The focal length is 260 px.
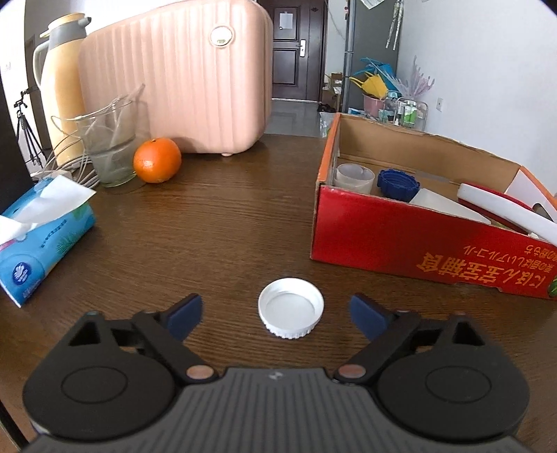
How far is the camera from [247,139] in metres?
0.334

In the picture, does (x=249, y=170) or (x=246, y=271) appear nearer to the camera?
(x=246, y=271)

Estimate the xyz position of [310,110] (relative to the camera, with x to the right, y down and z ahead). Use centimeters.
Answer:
(50.0, -183.1, 359.0)

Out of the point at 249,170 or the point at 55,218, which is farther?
the point at 249,170

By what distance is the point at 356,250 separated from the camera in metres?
0.187

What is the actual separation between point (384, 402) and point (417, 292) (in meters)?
0.161

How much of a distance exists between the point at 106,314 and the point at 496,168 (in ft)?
1.694

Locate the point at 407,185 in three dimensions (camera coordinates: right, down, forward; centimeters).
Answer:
(15.5, -5.6, 28.0)

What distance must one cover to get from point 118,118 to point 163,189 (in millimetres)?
126

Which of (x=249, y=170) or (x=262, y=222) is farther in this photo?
(x=249, y=170)

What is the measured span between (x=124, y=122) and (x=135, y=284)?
236mm

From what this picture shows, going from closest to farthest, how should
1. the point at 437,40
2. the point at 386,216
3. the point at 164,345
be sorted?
1. the point at 164,345
2. the point at 386,216
3. the point at 437,40

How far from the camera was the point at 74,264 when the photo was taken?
0.634 feet

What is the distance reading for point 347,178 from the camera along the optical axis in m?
0.267

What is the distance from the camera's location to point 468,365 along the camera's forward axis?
51 millimetres

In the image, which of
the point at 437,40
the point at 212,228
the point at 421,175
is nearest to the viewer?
the point at 212,228

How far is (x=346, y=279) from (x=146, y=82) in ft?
1.128

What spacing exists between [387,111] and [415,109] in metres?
0.360

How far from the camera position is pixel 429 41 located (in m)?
1.317

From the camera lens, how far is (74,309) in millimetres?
157

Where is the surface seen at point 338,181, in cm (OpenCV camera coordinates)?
(6.7, -5.6, 27.6)

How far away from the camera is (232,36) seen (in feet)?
0.788

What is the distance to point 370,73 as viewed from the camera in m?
2.038
